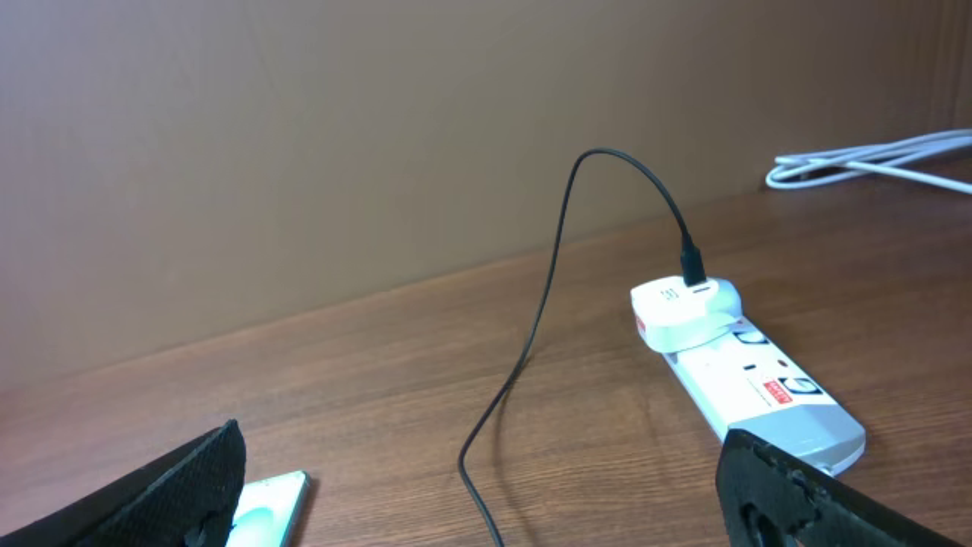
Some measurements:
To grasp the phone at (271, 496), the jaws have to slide left.
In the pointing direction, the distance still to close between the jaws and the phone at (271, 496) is 19 cm.
